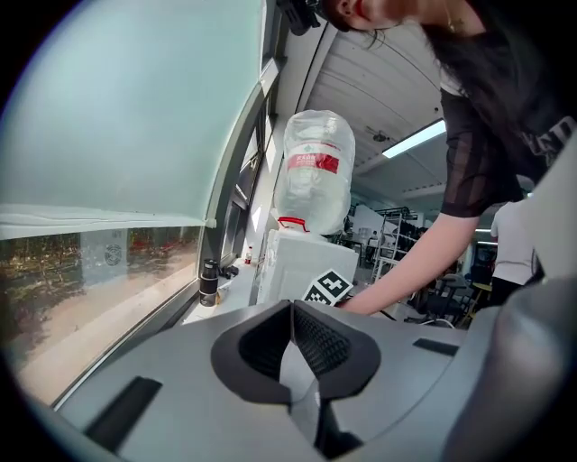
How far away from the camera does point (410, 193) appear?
317.1 centimetres

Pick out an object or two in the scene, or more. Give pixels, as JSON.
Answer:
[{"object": "ceiling strip light", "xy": [417, 140]}]

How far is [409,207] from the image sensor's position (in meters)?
3.779

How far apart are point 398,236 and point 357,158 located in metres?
2.219

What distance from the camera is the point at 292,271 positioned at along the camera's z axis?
365 millimetres

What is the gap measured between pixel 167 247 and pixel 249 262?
95.9cm

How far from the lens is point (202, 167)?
0.584 meters

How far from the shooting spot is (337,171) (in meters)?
0.412

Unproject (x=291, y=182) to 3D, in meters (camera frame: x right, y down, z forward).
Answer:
(0.004, -0.160, 0.425)

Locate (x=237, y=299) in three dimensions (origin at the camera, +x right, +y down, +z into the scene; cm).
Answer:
(-32.5, 41.1, 76.1)

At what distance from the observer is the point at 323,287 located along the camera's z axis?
25.3 cm

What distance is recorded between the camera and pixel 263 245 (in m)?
1.780

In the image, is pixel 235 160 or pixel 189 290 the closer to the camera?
pixel 189 290

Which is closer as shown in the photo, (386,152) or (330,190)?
(330,190)

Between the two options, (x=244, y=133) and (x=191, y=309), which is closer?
(x=191, y=309)

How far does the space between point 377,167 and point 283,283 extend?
3598mm

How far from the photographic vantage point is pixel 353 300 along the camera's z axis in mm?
263

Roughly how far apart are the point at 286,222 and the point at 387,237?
4036 millimetres
